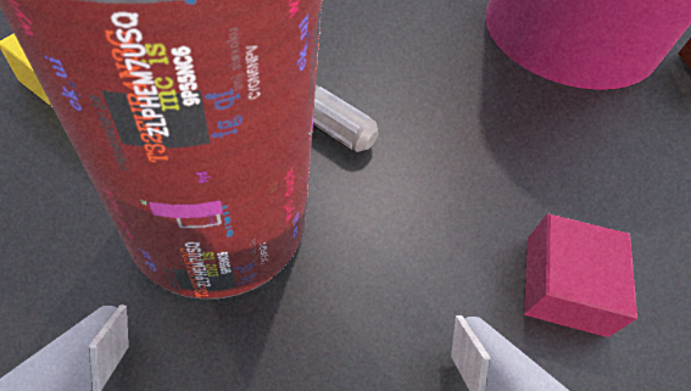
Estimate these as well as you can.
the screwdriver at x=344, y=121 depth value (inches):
8
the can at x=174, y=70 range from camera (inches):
3
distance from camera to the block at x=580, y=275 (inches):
7
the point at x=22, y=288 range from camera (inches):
7
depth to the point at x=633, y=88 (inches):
10
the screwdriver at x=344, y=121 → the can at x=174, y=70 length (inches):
5
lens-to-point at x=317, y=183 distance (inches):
8
